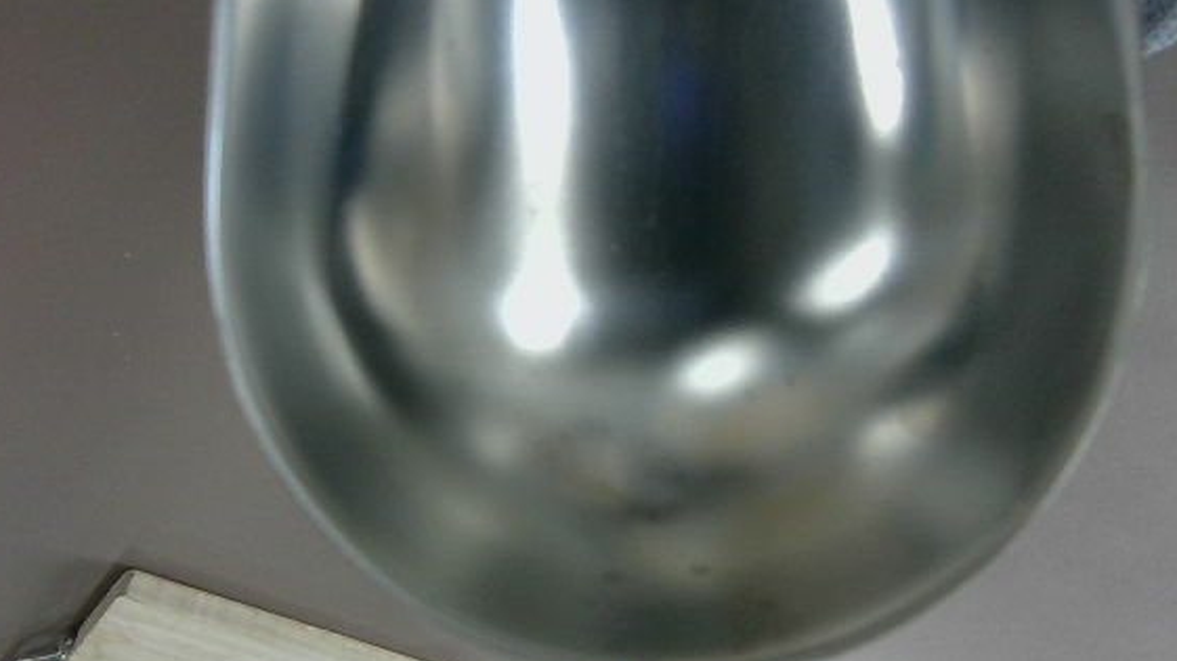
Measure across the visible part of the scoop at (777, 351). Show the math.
Actual span ≈ 16.7 cm
Opposite edges: (227, 351), (1110, 351)
Span in the image = 1110 − 227 = 883 px
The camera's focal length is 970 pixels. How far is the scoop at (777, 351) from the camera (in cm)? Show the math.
Depth = focal length × actual span / span in the image = 970 × 16.7 / 883 = 18.3 cm
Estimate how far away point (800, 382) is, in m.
0.17
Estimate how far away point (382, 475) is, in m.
0.15
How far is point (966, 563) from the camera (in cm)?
17.2
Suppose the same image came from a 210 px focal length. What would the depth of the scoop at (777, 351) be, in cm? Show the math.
Depth = focal length × actual span / span in the image = 210 × 16.7 / 883 = 4.0 cm
